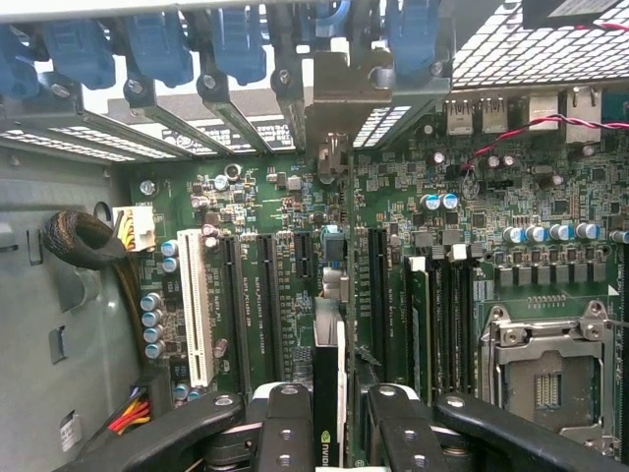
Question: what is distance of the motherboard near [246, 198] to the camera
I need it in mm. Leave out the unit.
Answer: 215

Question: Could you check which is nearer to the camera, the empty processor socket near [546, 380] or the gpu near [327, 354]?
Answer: gpu

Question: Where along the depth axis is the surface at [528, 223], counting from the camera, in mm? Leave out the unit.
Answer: 214

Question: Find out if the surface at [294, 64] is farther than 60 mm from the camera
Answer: yes

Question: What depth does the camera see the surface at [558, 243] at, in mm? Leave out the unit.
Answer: 215

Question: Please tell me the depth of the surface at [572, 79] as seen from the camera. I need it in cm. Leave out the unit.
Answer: 17

